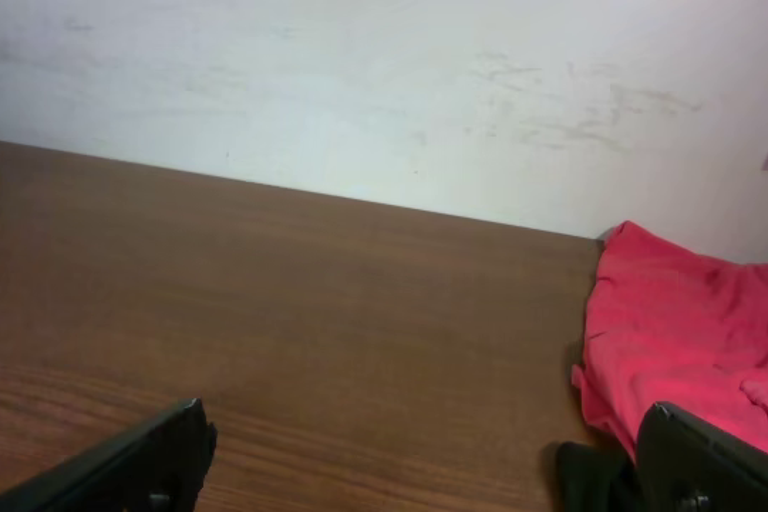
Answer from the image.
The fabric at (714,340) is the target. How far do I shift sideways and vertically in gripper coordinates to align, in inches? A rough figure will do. 10 in right and 7 in down.
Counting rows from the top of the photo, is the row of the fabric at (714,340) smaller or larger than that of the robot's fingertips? Smaller.
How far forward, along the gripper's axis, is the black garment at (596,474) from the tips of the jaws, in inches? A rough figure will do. About 5 in.
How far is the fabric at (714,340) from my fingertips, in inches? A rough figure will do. About 16 in.
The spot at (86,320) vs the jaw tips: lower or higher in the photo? Higher.
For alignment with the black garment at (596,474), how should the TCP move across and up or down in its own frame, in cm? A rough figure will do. 10 cm right and 16 cm down.
